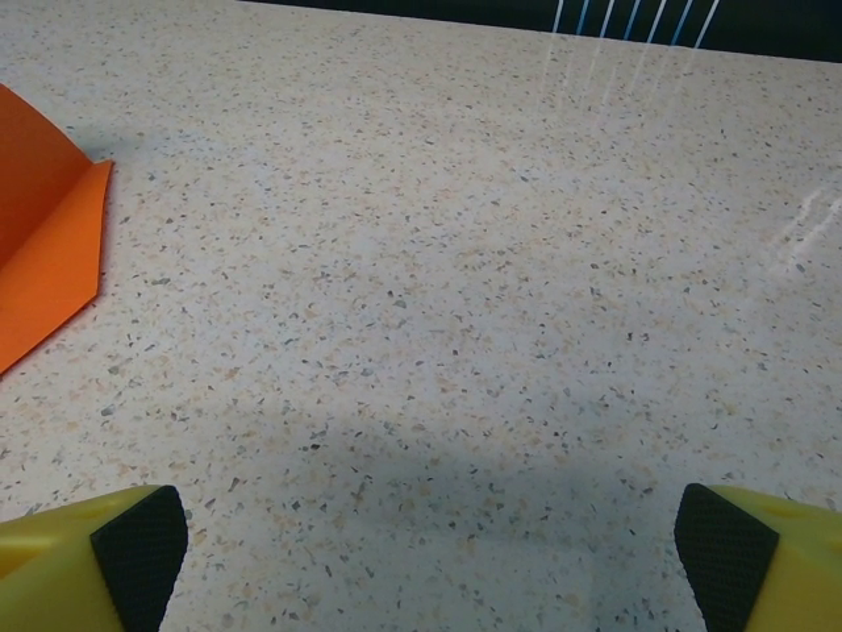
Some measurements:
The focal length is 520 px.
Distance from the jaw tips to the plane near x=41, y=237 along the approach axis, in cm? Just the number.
15.0
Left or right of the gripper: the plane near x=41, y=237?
left
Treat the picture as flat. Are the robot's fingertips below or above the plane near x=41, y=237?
below
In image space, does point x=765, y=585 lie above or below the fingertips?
below
